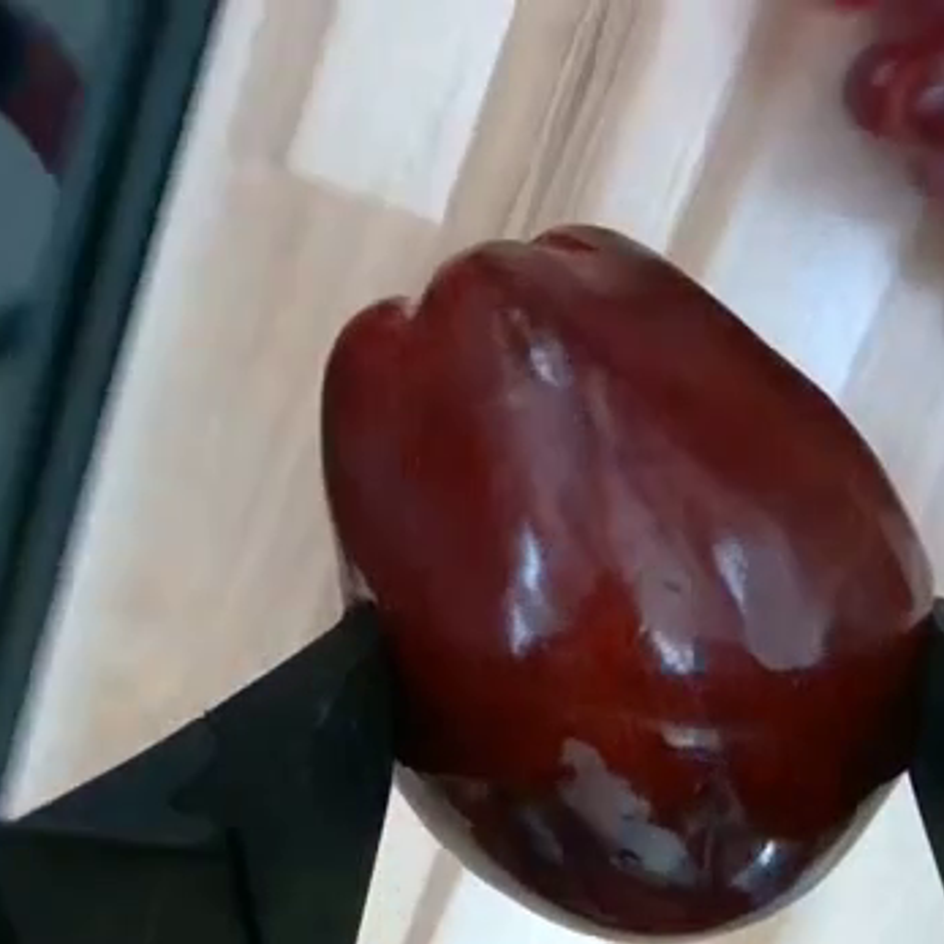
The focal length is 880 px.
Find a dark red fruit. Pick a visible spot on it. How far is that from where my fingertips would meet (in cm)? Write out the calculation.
Where the fingertips would meet: at (614, 643), depth ≈ 10.9 cm
Dark red fruit: at (624, 529), depth ≈ 9.7 cm
Ahead = object depth − fingertip depth = 9.7 − 10.9 = -1.2 cm
Right of the fingertips ≈ 0.0 cm
Down from the fingertips ≈ -1.5 cm
Distance = √(ahead² + right² + down²) = √((-1.2)² + 0.0² + (-1.5)²) = 1.9 cm
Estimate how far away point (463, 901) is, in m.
0.22
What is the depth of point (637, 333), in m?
0.10
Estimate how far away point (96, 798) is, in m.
0.06
